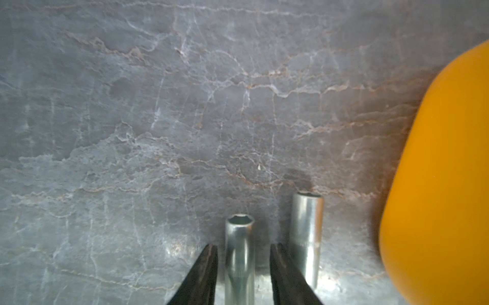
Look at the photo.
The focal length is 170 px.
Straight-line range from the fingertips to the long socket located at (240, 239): 0.4 inches.
